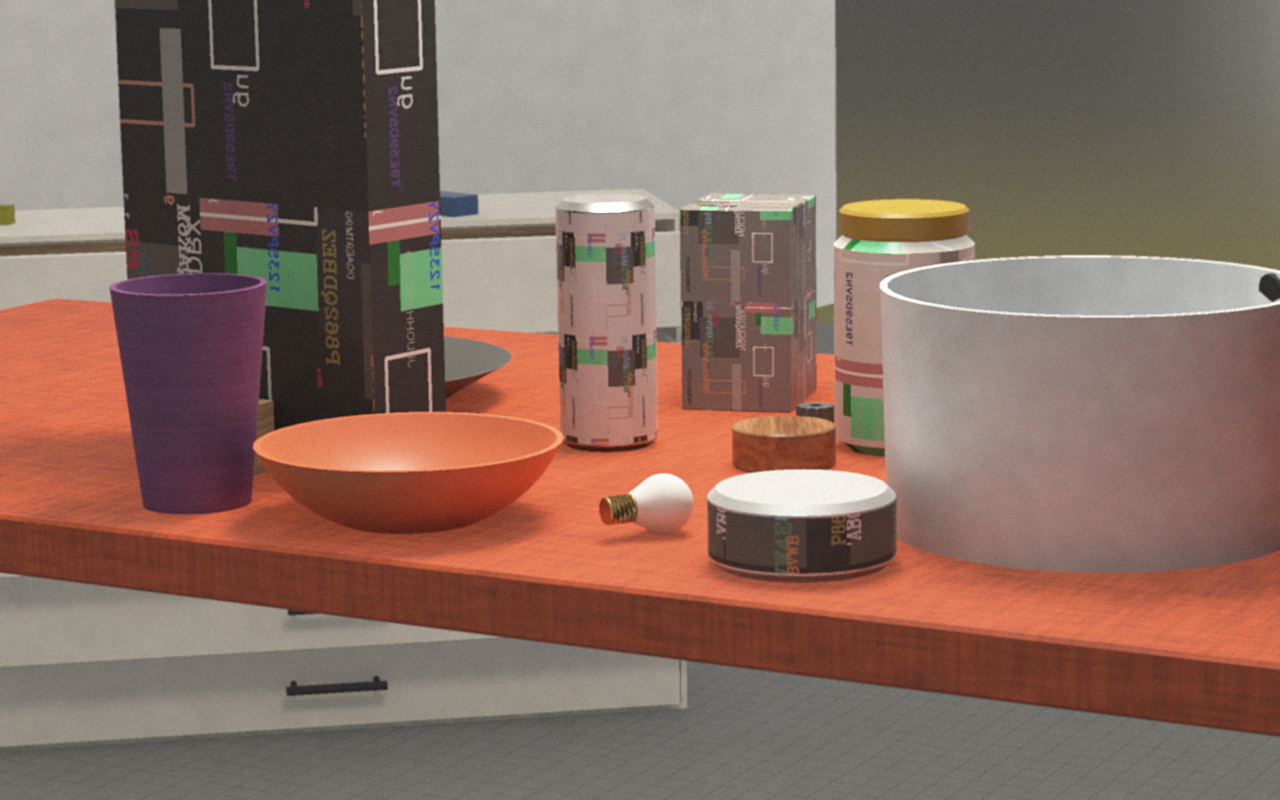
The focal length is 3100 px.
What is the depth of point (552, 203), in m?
3.639
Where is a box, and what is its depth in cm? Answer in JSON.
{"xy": [748, 302], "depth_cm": 176.1}
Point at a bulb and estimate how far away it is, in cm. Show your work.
Position in the image: (651, 505)
Edges: (599, 504), (693, 504)
Apparent size = 693 - 599 = 94 px
Physical size ≈ 4.5 cm
Distance = focal length * physical size / apparent size = 3100 * 4.5 / 94 = 148.4 cm
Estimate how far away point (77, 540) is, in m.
1.508
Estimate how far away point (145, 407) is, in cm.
151.5
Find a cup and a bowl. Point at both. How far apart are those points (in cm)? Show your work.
Cup: at (192, 386), depth ≈ 150.5 cm
Bowl: at (409, 449), depth ≈ 156.4 cm
Offset in the image plane ≈ 10.6 cm
Depth offset = 156.4 - 150.5 = 5.9 cm
Total distance = sqrt(offset in the image plane^2 + depth offset^2) = sqrt(10.6^2 + 5.9^2) = 12.1 cm
